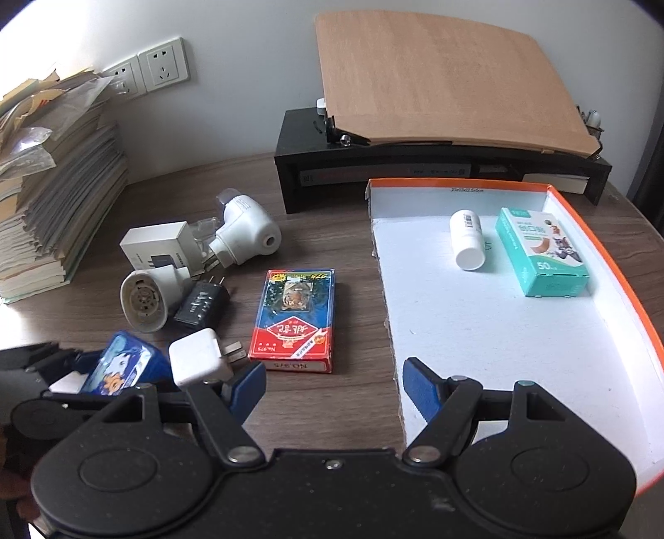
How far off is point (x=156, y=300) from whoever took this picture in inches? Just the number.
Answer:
9.2
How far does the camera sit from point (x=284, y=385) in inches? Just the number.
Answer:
8.3
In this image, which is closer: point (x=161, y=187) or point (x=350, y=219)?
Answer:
point (x=350, y=219)
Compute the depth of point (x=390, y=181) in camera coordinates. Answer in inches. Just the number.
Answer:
11.7
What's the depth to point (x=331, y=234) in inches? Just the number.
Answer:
12.6
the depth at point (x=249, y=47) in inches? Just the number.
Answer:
14.0
